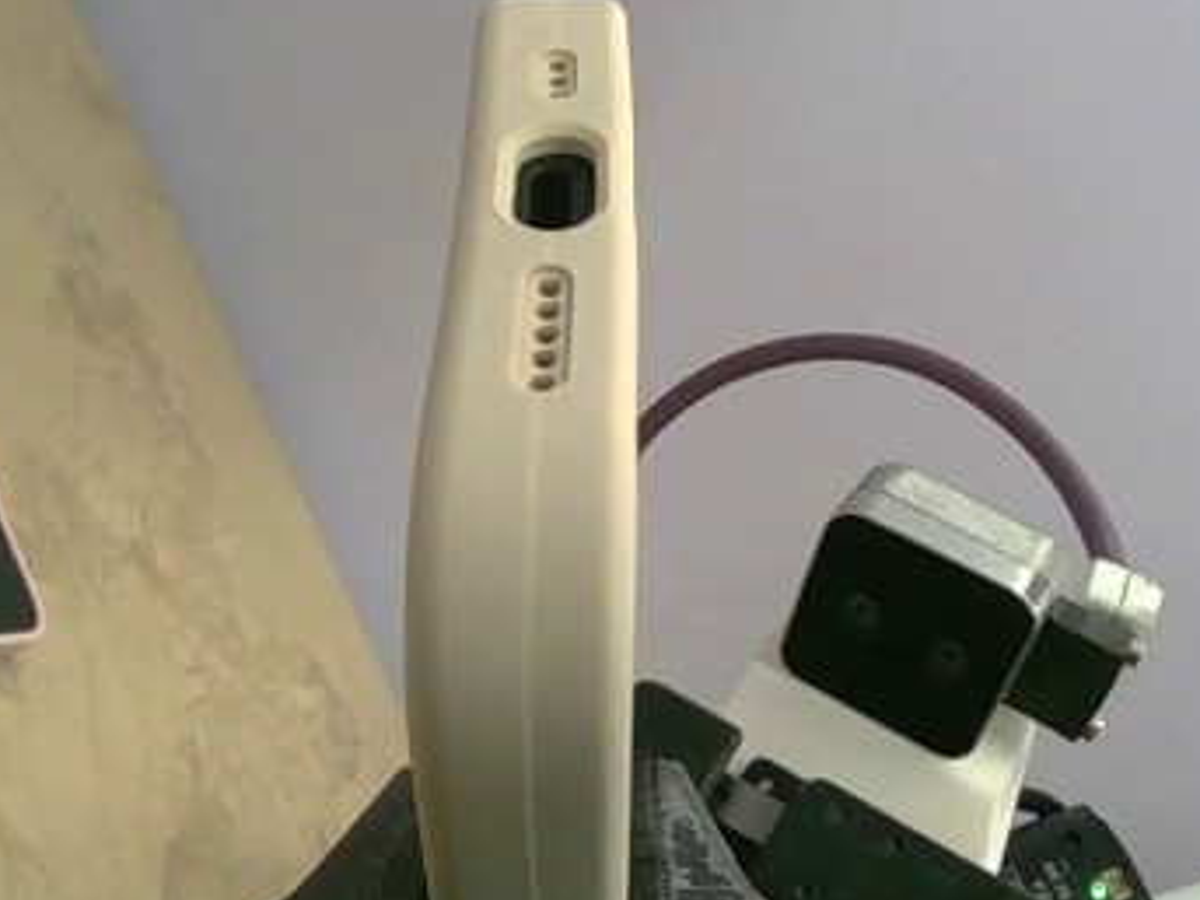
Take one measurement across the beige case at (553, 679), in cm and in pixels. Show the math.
True size ≈ 1.2 cm
Edge pixels: (409, 677), (633, 681)
Size in the image = √((633 − 409)² + (681 − 677)²) = 224 px
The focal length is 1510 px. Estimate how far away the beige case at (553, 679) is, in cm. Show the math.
Distance = focal length × true size ÷ size in the image = 1510 × 1.2 ÷ 224 = 8.1 cm
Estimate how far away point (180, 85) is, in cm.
88.0
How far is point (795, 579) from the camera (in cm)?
82.0
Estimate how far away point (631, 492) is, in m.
0.08
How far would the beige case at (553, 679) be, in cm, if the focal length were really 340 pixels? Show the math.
Distance = focal length × true size ÷ size in the image = 340 × 1.2 ÷ 224 = 1.8 cm
